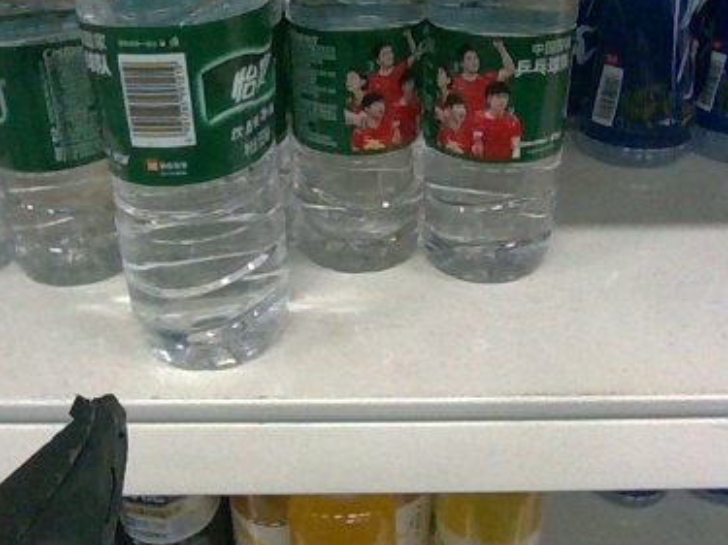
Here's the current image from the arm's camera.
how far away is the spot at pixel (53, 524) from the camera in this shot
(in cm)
Maybe 8.1 cm.
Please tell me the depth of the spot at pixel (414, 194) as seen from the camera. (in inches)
Roughly 14.1 in from the viewpoint.
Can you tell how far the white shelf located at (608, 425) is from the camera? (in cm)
Maybe 28.9 cm.
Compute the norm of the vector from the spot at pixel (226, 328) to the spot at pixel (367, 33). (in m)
Best guess: 0.130 m.
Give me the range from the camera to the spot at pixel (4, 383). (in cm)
Estimated at 30.1 cm.
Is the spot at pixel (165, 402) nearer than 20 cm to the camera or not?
no
